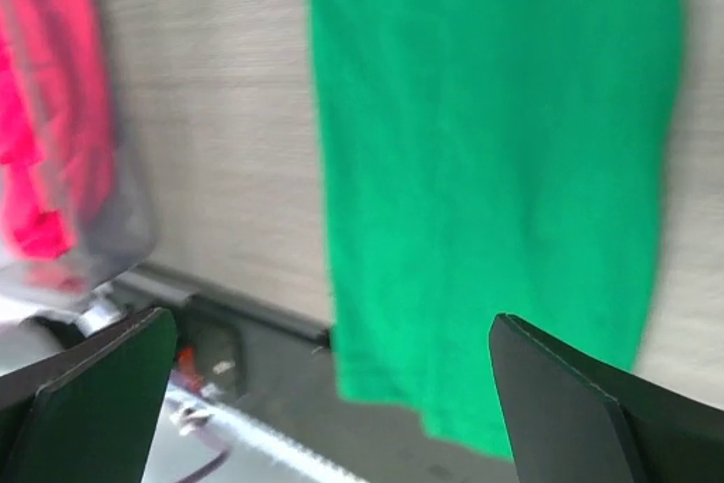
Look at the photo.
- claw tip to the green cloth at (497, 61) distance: 0.17 m.
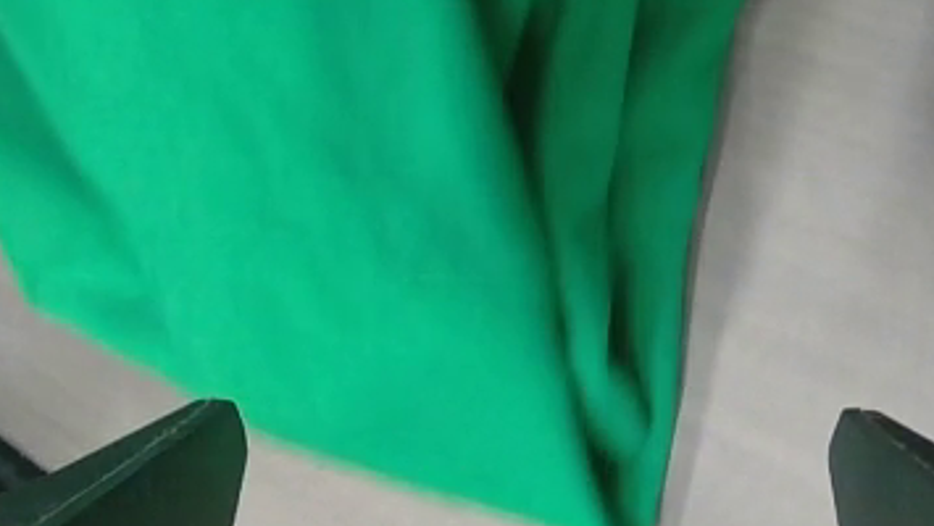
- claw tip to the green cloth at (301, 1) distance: 0.08 m.
